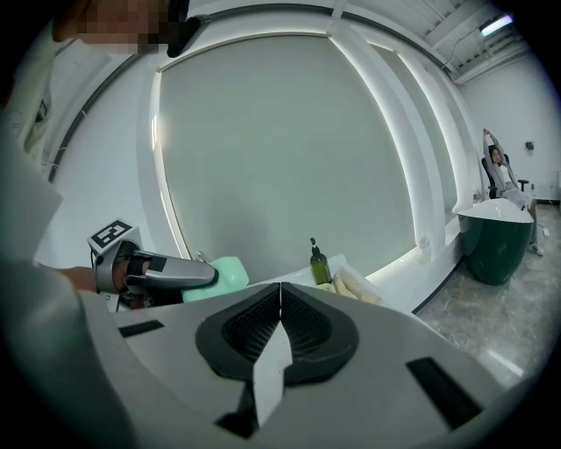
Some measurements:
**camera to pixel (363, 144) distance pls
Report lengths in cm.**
67.2 cm, roughly.

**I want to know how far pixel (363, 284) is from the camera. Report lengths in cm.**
Approximately 33.9 cm.

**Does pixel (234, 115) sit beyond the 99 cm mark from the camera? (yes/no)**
No.

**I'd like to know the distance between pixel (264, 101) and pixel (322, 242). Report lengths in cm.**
I'd say 88.1 cm.

